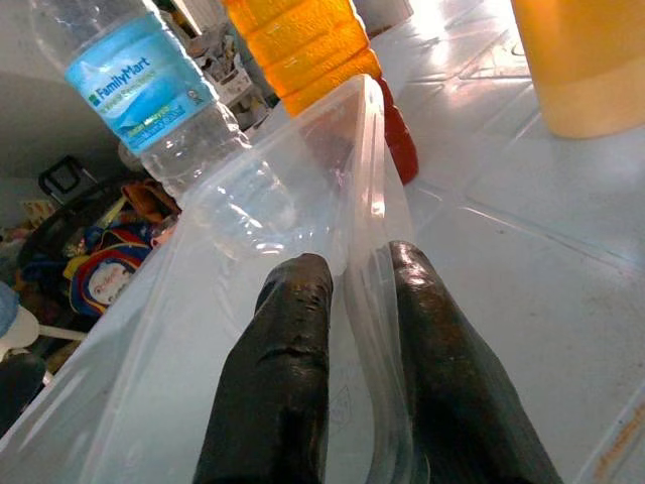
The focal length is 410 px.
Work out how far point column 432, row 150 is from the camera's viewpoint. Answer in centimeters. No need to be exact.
25cm.
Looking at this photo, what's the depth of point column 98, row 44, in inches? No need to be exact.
8in.
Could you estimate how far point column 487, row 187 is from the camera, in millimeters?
197mm.
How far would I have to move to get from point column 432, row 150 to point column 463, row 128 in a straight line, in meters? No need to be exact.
0.02m.
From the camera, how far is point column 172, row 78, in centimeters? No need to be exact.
22cm.
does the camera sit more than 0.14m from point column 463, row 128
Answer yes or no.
Yes.
